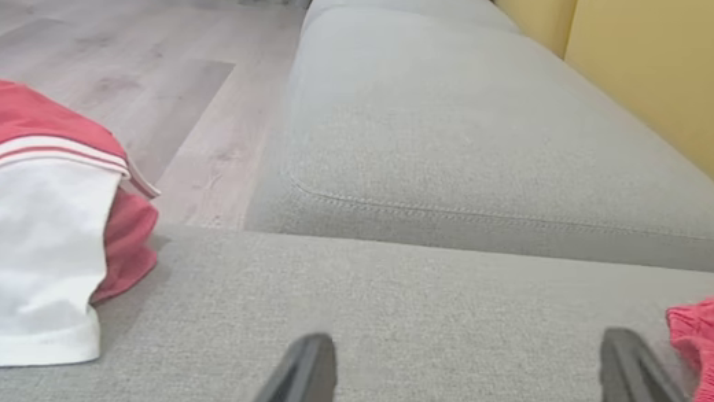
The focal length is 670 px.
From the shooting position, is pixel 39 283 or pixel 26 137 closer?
pixel 39 283

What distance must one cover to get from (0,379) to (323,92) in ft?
2.119

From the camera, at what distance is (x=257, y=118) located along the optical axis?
6.280 ft

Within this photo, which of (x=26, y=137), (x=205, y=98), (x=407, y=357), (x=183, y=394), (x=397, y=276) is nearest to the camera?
(x=183, y=394)

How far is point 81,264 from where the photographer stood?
13.44 inches

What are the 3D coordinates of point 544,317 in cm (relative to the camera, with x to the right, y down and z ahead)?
(11.0, 6.8, 38.2)

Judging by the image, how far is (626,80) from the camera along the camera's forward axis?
1.243 meters

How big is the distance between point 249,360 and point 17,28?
2.540 meters

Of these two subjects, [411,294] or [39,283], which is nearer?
[39,283]

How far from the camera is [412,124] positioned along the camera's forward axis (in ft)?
2.519

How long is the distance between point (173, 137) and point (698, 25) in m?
1.187

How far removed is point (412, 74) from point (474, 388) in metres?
0.721

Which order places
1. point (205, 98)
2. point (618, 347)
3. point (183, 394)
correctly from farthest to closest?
point (205, 98) > point (183, 394) > point (618, 347)

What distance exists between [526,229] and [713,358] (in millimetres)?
371

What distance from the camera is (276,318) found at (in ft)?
1.179

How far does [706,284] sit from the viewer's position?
454mm

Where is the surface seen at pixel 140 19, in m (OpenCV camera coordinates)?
(-0.837, -0.704, 2.927)

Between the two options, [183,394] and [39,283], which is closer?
[183,394]

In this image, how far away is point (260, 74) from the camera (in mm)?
2370

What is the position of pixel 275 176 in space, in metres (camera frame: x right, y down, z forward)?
(-0.079, -0.023, 0.708)

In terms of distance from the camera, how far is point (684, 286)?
449 millimetres

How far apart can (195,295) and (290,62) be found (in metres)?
2.291

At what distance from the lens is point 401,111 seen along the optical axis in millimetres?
812
